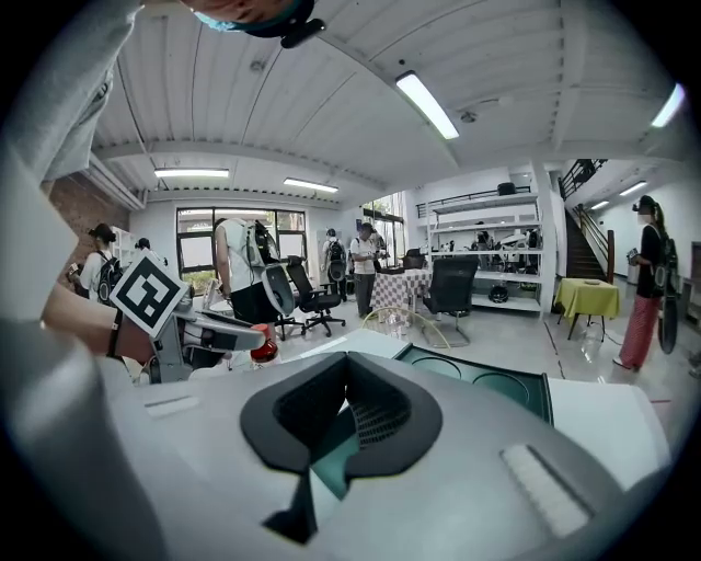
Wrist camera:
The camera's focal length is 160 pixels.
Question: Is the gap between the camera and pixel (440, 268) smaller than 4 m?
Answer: yep

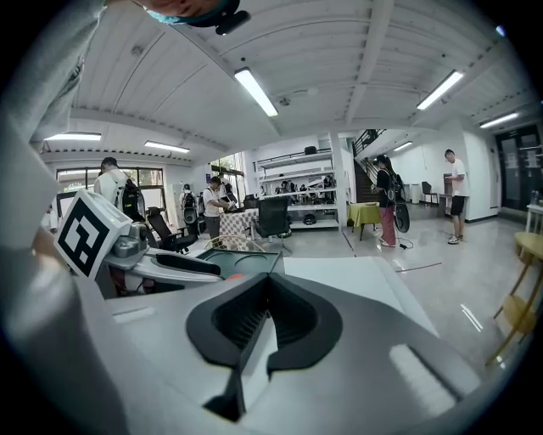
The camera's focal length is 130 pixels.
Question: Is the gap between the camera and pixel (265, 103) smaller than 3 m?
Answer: yep

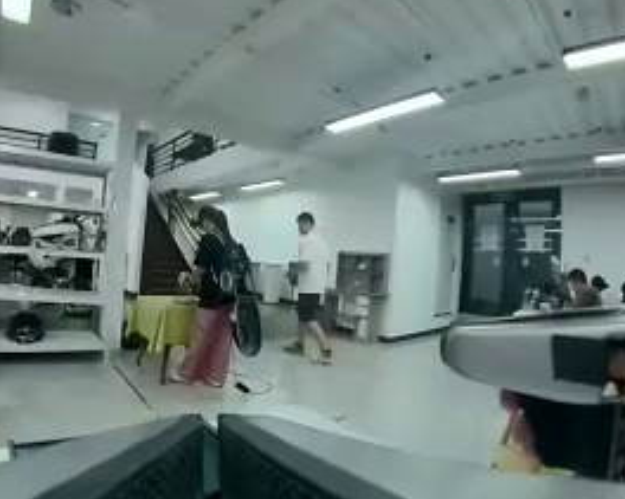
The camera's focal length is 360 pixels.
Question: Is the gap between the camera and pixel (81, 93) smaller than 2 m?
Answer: nope

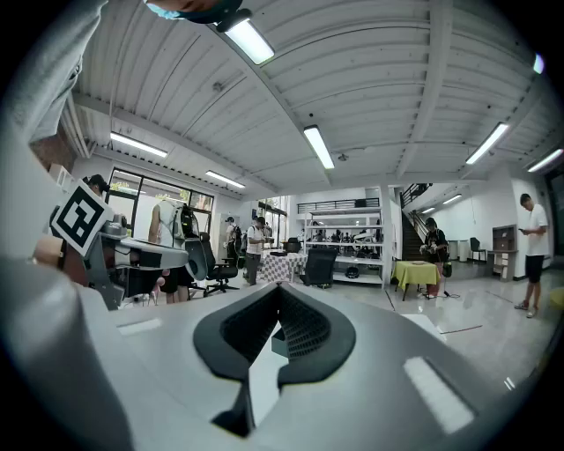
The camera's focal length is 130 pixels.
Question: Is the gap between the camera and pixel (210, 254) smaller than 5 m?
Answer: yep

